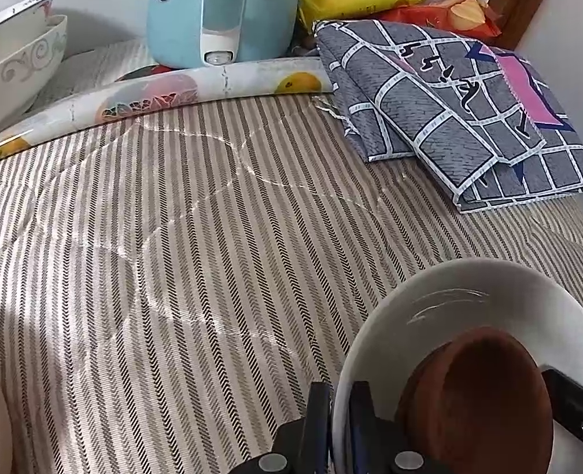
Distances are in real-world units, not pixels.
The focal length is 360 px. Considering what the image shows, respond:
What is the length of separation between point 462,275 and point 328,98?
0.230 meters

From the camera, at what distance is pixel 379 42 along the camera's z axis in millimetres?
253

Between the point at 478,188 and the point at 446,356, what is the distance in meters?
0.188

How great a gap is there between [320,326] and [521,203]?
0.222m

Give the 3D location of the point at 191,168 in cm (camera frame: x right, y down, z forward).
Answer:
(-6.8, -4.8, 23.2)

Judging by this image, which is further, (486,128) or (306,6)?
(306,6)

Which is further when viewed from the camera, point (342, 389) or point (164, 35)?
point (164, 35)

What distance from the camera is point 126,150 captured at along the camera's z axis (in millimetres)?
237

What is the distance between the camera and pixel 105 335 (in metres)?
0.161

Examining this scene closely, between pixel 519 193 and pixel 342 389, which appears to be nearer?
pixel 342 389

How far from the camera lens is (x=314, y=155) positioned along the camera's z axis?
0.829ft

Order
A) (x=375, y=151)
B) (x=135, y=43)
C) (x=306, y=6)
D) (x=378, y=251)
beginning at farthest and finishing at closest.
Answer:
(x=135, y=43)
(x=306, y=6)
(x=375, y=151)
(x=378, y=251)

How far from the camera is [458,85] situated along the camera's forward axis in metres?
0.270

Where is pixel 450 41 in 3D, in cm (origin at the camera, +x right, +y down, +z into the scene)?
(13.5, -18.7, 26.8)

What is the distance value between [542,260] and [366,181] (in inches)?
6.04

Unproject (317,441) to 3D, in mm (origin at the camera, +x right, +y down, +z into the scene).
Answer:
(6, 51, 78)

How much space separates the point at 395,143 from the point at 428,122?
43mm

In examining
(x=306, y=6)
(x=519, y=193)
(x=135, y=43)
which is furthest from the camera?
(x=135, y=43)

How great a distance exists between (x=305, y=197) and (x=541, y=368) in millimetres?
167

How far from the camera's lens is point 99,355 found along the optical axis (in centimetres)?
15.3

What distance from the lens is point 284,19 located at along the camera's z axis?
0.291m

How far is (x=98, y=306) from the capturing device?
16.8 centimetres

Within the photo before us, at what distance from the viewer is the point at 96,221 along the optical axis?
0.654 ft
